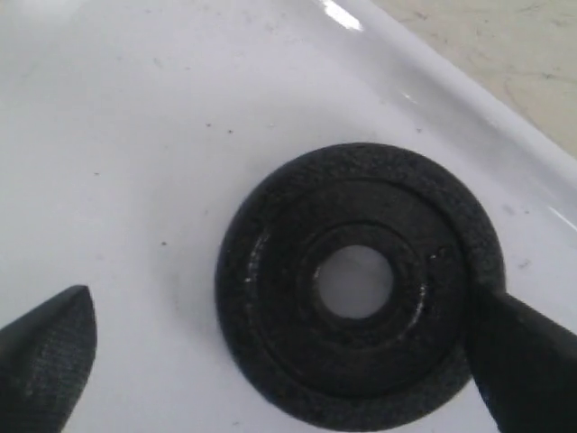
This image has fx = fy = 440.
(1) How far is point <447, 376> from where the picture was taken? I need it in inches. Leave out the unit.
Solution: 5.2
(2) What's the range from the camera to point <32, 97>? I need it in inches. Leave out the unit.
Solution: 6.1
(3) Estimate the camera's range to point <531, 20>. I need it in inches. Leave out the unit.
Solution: 6.0
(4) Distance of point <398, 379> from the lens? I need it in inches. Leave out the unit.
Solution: 5.3
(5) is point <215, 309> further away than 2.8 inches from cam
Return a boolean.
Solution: true
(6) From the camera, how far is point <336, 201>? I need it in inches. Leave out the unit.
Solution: 5.4
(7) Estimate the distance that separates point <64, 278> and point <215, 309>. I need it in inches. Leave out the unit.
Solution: 2.1
